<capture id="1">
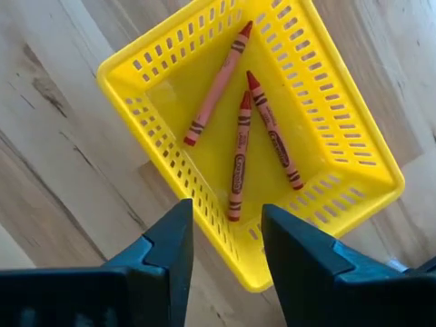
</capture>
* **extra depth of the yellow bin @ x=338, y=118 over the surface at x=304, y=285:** 113mm.
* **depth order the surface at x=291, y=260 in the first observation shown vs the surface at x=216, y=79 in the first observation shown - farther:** The surface at x=216, y=79 in the first observation shown.
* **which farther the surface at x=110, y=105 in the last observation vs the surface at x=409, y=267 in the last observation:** The surface at x=409, y=267 in the last observation.
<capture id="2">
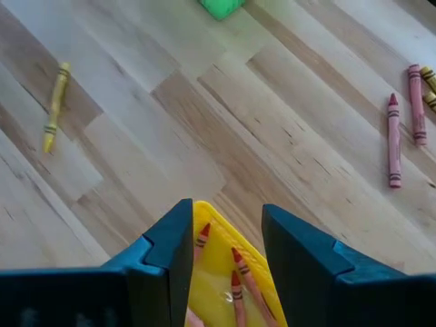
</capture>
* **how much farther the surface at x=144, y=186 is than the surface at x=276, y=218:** 188mm.
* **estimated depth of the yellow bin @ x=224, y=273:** 264mm.
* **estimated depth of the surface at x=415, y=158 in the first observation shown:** 242mm.
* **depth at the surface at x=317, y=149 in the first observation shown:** 222mm.
